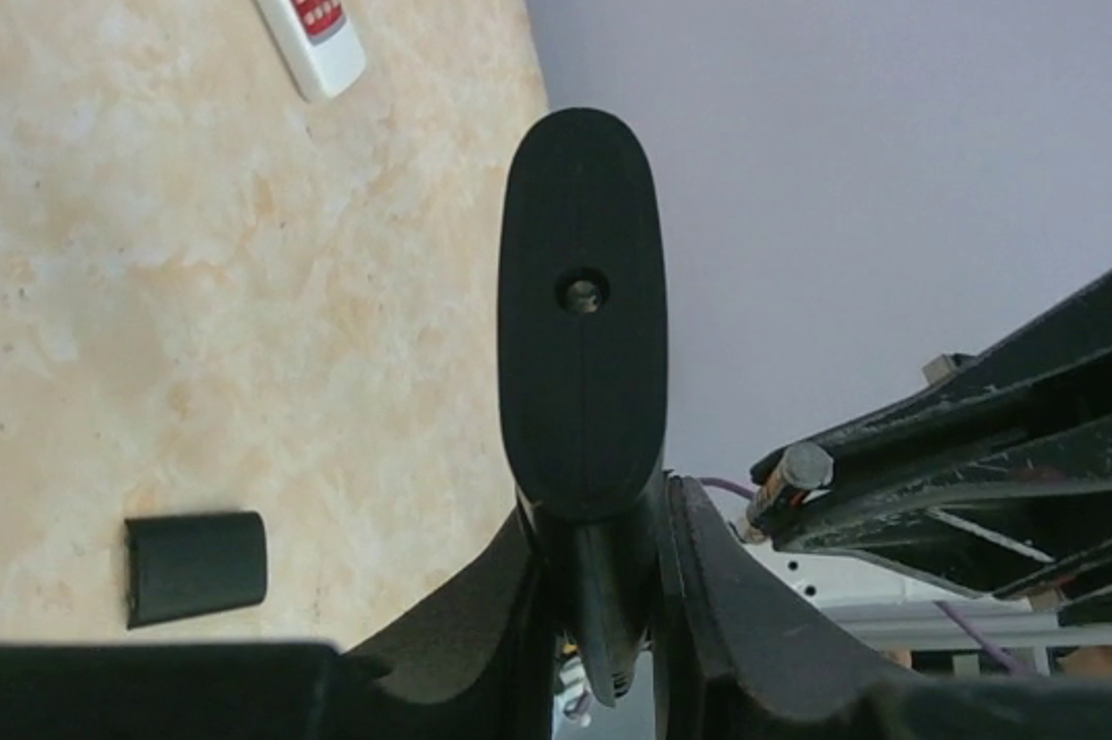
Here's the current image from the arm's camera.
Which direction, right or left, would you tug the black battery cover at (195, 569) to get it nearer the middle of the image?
Right

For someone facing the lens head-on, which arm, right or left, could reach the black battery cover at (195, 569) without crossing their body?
Right

